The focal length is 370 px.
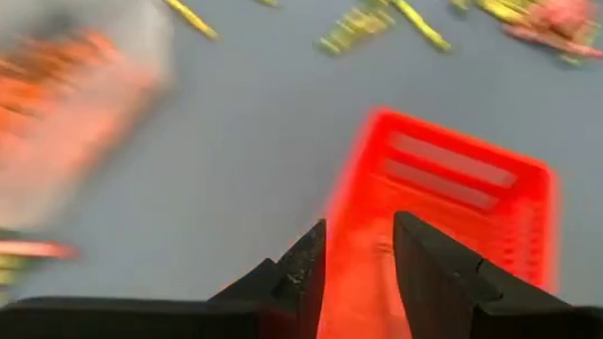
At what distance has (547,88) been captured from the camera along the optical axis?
1.046ft

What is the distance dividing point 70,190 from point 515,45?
40.4 centimetres

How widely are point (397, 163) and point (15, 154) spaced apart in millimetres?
231

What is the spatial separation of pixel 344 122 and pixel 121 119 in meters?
0.172

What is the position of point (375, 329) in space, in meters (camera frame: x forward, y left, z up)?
(0.210, -0.043, -0.093)

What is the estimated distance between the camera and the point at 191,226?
0.244 m

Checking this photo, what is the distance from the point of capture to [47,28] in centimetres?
31.9

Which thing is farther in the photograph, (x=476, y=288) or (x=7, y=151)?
(x=7, y=151)

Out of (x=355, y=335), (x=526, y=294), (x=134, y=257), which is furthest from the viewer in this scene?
(x=134, y=257)

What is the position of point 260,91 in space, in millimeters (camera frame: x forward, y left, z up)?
(308, 34, 65)

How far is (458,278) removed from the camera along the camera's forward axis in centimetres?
6.4

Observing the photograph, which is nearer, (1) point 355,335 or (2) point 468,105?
(1) point 355,335

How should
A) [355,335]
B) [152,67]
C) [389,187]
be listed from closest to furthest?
[355,335] < [389,187] < [152,67]

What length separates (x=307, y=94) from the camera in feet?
1.010

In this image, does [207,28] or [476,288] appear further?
[207,28]

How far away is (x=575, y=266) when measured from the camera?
0.236m

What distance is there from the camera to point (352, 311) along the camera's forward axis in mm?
216

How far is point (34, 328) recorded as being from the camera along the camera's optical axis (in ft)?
0.117

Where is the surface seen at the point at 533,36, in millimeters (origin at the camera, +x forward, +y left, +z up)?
(346, -229, 131)

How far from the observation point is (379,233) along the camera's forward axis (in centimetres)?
24.1

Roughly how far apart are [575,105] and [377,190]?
0.209 metres

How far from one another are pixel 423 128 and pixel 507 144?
111 millimetres

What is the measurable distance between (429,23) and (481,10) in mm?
65
